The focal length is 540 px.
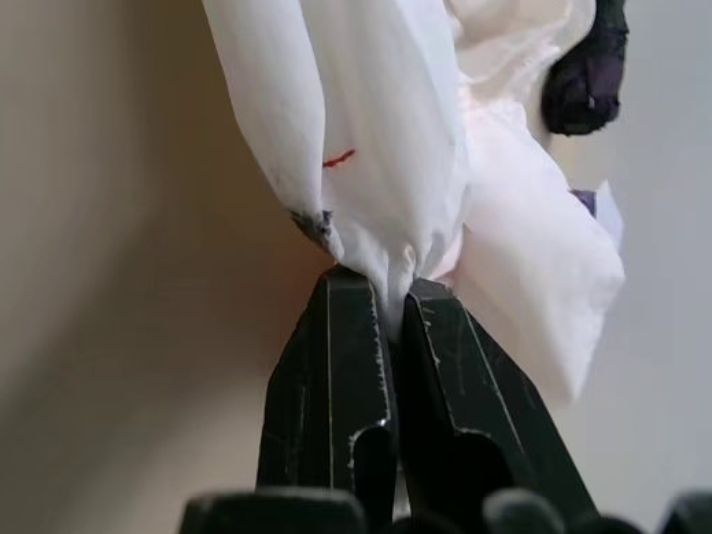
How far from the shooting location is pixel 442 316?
7.2 centimetres

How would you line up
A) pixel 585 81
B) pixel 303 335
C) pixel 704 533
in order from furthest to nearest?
pixel 585 81
pixel 303 335
pixel 704 533

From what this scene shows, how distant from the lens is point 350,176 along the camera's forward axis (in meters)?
0.085

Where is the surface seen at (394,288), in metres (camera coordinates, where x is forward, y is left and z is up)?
(0.080, -0.006, -0.003)

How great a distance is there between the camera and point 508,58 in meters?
0.196

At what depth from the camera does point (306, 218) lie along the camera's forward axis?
81mm

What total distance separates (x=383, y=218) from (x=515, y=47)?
145 millimetres

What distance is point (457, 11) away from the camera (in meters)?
0.190

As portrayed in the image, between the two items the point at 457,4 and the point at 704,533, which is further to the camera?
the point at 457,4

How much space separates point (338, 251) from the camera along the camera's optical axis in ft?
0.266

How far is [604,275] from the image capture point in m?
0.187

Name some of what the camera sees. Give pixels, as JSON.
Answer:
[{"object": "cloth", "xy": [372, 103]}]

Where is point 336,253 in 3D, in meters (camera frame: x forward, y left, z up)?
(0.081, 0.003, 0.002)

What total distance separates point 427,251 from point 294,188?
2.4cm

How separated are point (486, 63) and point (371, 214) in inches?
5.20

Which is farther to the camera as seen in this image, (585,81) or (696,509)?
(585,81)

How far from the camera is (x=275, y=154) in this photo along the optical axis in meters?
0.078

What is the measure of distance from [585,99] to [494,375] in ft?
1.412
